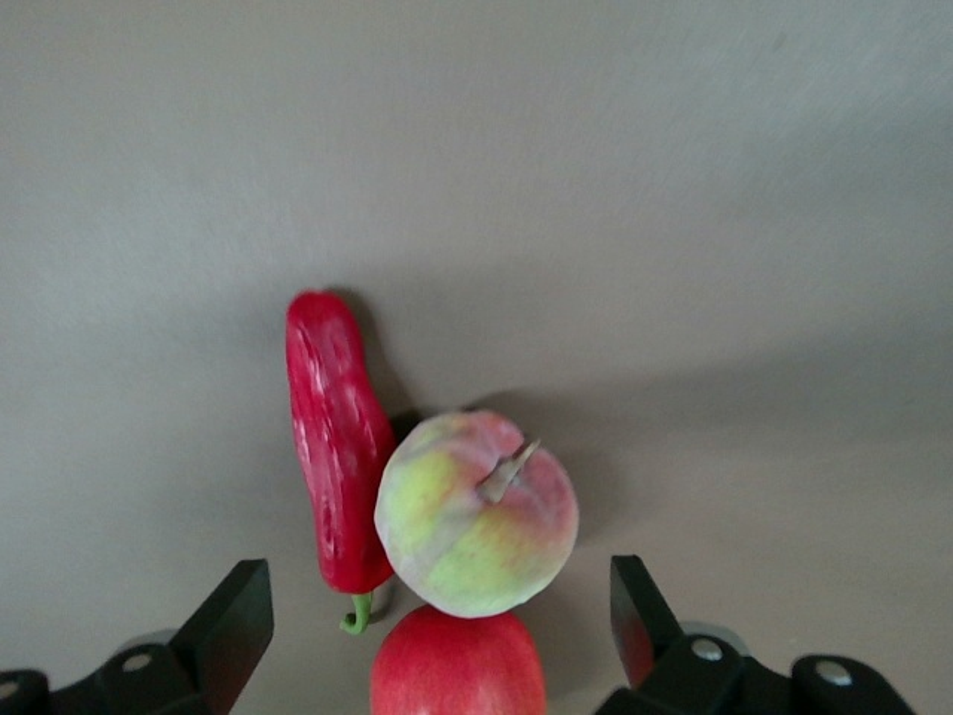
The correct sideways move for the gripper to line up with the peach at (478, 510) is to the right.
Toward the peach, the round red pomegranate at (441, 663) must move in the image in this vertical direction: up.
